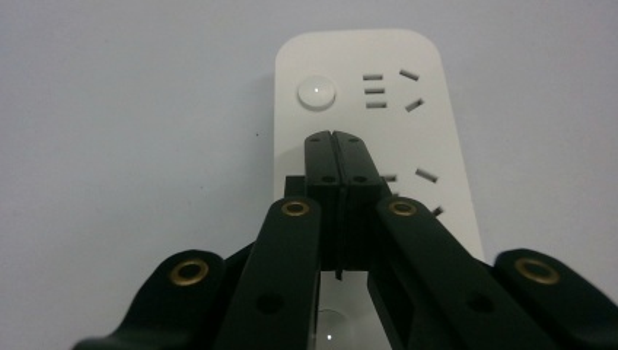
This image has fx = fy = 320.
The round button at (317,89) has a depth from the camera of 126 millimetres.
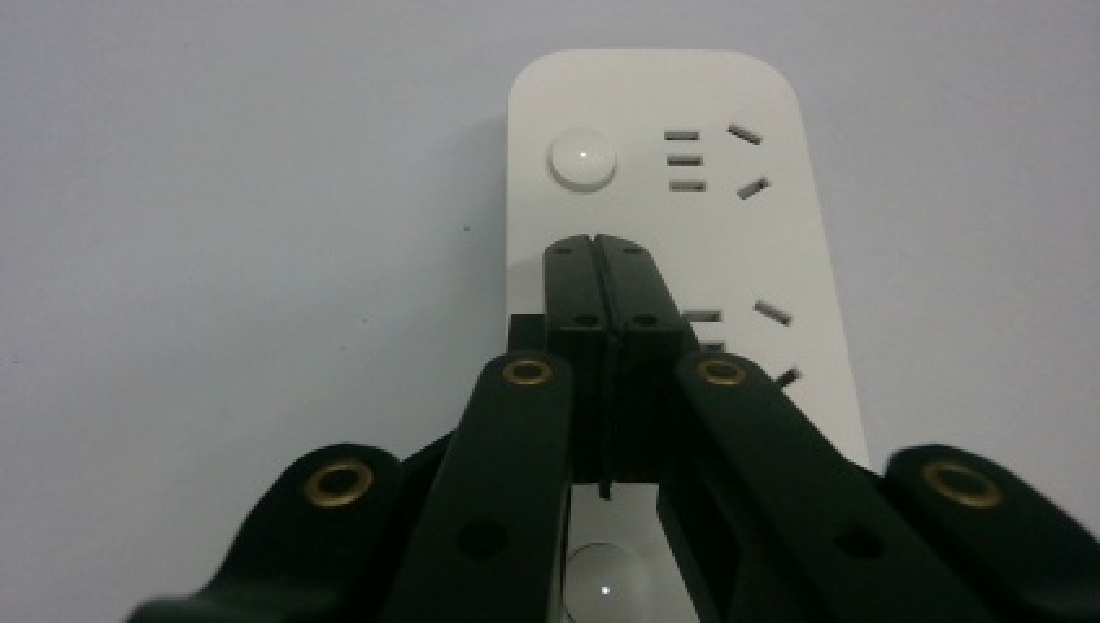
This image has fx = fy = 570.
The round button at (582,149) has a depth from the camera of 126 millimetres.
